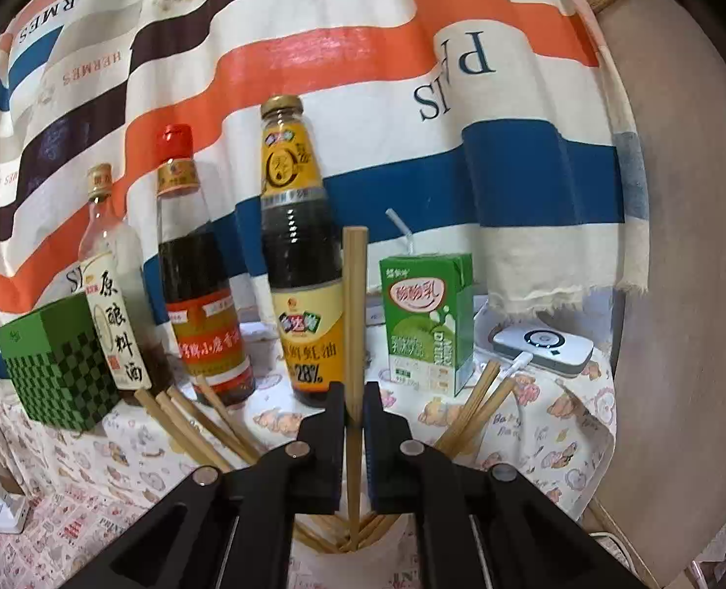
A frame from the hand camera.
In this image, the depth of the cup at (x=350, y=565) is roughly 13 centimetres.
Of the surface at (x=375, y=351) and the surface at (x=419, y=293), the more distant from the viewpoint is the surface at (x=375, y=351).
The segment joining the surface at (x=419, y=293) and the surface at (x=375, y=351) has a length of 11 centimetres.
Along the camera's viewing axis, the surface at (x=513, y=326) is 29 centimetres out.
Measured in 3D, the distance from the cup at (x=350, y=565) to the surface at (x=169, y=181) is 31 centimetres.
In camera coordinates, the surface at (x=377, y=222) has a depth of 25 centimetres.
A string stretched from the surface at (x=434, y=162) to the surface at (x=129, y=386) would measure 36 centimetres.
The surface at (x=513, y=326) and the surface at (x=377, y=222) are 18 centimetres apart.
